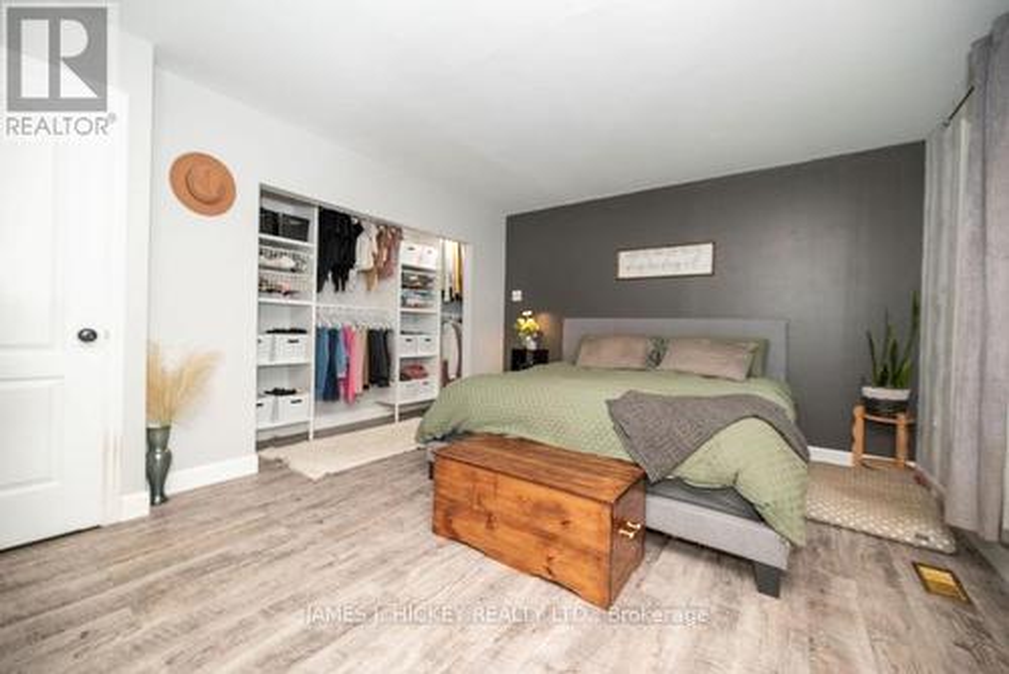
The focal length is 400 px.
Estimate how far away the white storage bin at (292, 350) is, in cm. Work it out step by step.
Endpoints: (272, 348), (307, 348)
Real size ≈ 28.3 cm
Size in pixels = 307 - 272 = 35 px
Depth = focal length × real size / size in pixels = 400 × 28.3 / 35 = 323.4 cm
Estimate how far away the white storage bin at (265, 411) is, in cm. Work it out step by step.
Endpoints: (265, 396), (265, 426)
Real size ≈ 23.7 cm
Size in pixels = 426 - 396 = 30 px
Depth = focal length × real size / size in pixels = 400 × 23.7 / 30 = 316.0 cm
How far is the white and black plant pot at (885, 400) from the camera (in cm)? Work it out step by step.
Endpoints: (860, 398), (909, 402)
Real size ≈ 33.3 cm
Size in pixels = √((909 - 860)² + (402 - 398)²) = 49 px
Depth = focal length × real size / size in pixels = 400 × 33.3 / 49 = 271.8 cm
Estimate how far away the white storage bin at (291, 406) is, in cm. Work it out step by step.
Endpoints: (275, 408), (308, 408)
Real size ≈ 27.5 cm
Size in pixels = 308 - 275 = 33 px
Depth = focal length × real size / size in pixels = 400 × 27.5 / 33 = 333.3 cm
